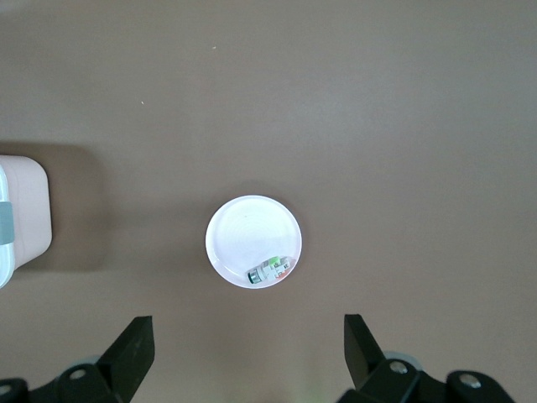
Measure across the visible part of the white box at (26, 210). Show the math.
True size ≈ 18.9 cm
Endpoints: (26, 157), (26, 263)
Apparent size = 263 - 157 = 106 px
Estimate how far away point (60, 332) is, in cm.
67.6
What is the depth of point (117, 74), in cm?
59.4
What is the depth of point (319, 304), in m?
0.658
